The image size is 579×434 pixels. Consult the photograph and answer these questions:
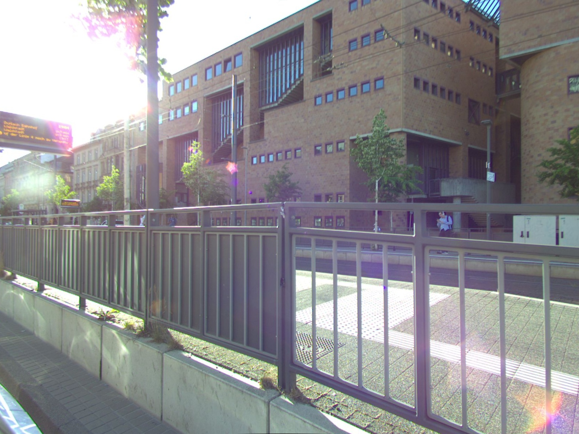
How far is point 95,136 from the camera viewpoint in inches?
2624

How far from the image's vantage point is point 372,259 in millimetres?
12370

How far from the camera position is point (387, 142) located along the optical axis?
14147mm

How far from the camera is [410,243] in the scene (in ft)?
47.9

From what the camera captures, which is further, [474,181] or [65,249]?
[474,181]

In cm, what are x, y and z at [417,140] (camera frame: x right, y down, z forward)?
(1089, -629, 3073)

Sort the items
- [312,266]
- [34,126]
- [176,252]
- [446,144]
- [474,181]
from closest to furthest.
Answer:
[34,126]
[312,266]
[176,252]
[474,181]
[446,144]

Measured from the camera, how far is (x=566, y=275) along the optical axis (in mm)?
8981

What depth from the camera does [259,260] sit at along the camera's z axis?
13465 mm

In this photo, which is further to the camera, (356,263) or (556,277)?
(356,263)

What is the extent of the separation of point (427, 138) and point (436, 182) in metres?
4.27

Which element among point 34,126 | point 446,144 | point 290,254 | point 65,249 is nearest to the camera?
point 65,249

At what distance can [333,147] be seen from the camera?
31483mm

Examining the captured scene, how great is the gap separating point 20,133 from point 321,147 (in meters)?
26.0

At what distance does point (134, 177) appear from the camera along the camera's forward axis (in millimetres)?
55469

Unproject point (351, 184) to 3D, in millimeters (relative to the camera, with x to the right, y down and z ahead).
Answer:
(5228, -2698, 30676)

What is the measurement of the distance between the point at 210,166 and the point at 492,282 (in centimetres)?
3799

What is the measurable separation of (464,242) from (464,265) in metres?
3.19

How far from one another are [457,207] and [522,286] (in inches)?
942

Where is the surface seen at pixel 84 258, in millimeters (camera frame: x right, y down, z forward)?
(-2117, 419, 3701)

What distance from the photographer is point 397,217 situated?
91.5ft

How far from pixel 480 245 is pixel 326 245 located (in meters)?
6.57

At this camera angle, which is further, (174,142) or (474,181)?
(174,142)
